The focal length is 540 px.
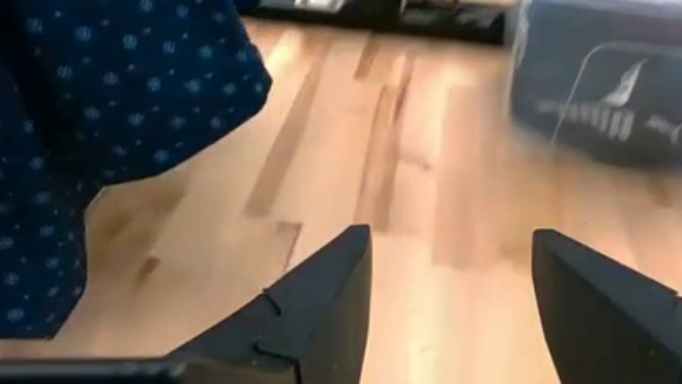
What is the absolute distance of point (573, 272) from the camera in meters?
0.082

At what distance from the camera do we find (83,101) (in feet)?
0.797

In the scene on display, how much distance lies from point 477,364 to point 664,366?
29.0 cm

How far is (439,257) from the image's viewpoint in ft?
1.293

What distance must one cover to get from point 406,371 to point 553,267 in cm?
25.6

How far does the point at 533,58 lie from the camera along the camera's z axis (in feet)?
1.333

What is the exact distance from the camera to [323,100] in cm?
53.6

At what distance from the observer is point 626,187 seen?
447 millimetres

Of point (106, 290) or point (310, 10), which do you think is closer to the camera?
point (106, 290)

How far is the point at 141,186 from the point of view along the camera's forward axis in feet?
1.455

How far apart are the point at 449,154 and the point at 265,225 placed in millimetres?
177

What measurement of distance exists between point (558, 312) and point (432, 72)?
52.3 centimetres

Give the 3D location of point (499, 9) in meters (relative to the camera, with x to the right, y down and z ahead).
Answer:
(0.199, -0.230, 0.642)

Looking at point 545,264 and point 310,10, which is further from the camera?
point 310,10

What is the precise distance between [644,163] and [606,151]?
1.45 inches

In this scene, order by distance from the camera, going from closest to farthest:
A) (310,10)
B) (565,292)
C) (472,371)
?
(565,292), (472,371), (310,10)

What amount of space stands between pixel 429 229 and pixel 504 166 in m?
0.107

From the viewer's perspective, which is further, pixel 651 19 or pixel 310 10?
pixel 310 10

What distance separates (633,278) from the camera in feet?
0.257

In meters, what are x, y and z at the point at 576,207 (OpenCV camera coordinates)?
(0.197, 0.014, 0.430)

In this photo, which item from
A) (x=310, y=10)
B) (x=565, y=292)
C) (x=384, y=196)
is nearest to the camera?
(x=565, y=292)

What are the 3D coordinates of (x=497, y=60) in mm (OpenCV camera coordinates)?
(184, -154, 605)

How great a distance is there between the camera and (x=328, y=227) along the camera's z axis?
1.361 ft
